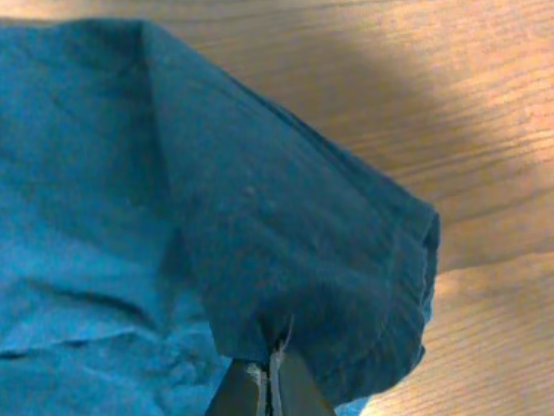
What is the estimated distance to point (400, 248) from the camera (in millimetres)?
263

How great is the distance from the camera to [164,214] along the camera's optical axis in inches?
9.96

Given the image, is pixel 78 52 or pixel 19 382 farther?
pixel 78 52

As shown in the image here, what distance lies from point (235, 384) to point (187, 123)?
198 millimetres

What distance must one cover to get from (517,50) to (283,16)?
159mm

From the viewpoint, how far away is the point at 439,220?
292mm

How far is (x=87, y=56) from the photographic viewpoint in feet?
0.864

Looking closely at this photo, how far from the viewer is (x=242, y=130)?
0.839 feet

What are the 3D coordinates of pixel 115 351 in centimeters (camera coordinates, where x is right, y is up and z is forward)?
(-8.1, -7.2, 23.8)

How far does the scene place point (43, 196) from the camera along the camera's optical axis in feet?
0.801

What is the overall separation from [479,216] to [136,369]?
21.8 cm

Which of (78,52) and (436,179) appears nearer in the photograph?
(78,52)

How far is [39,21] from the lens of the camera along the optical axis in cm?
26.6

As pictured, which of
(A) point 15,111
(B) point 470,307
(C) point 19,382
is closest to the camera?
(C) point 19,382

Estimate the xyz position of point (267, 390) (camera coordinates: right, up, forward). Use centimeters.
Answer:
(-0.2, -2.8, 7.4)

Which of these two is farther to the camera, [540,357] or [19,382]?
[540,357]

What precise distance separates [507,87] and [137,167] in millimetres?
240

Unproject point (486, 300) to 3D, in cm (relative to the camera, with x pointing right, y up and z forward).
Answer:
(12.6, -5.5, 29.0)

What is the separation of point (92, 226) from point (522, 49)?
294 millimetres

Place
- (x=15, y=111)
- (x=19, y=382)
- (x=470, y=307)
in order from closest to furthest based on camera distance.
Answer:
(x=19, y=382), (x=15, y=111), (x=470, y=307)

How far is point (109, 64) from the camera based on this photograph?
0.264m

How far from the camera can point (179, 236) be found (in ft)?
0.826

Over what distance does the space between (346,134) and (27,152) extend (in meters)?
0.179
